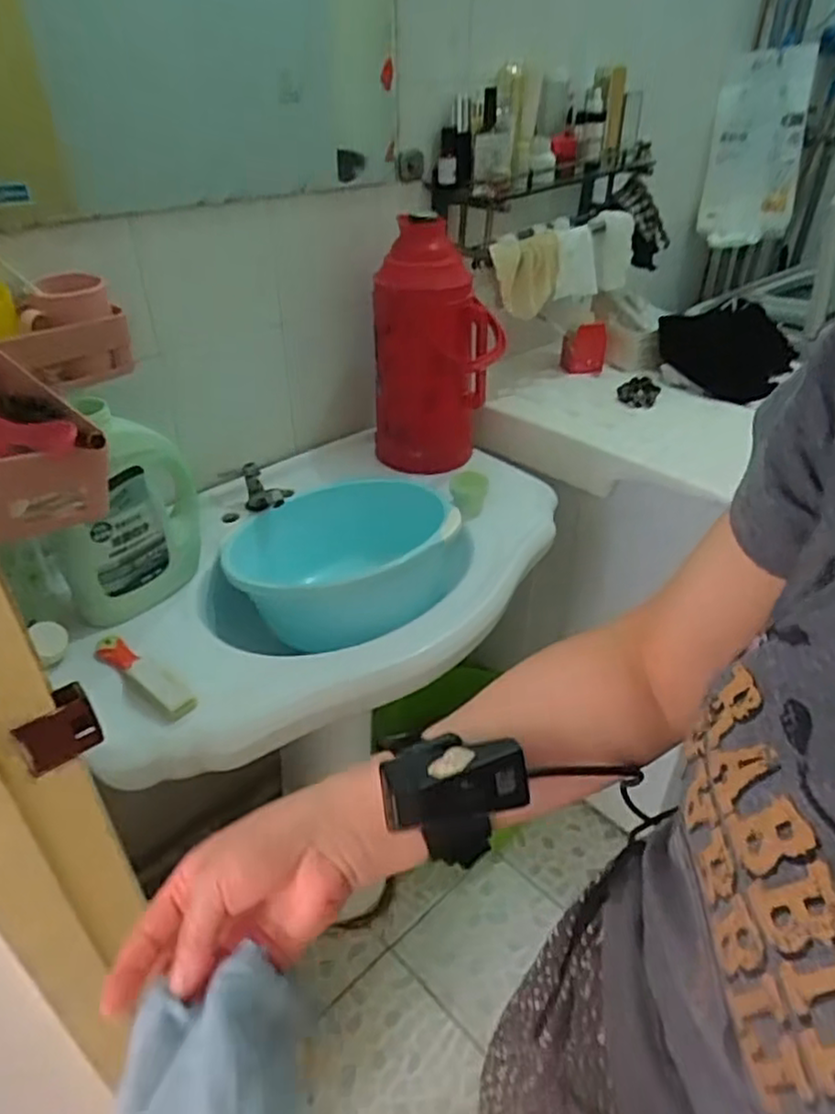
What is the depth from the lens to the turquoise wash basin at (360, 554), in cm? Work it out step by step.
Opposite edges: (254, 607), (456, 506)
Actual size across the view ≈ 31.3 cm
Size in the image = sqrt((456 - 254)^2 + (607 - 506)^2) = 226 px
Focal length ≈ 690 px
Depth = focal length * actual size / size in the image = 690 * 31.3 / 226 = 95.6 cm
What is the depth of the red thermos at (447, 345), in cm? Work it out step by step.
Opposite edges: (435, 215), (435, 475)
Actual size across the view ≈ 42.1 cm
Size in the image = 475 - 215 = 260 px
Depth = focal length * actual size / size in the image = 690 * 42.1 / 260 = 111.7 cm
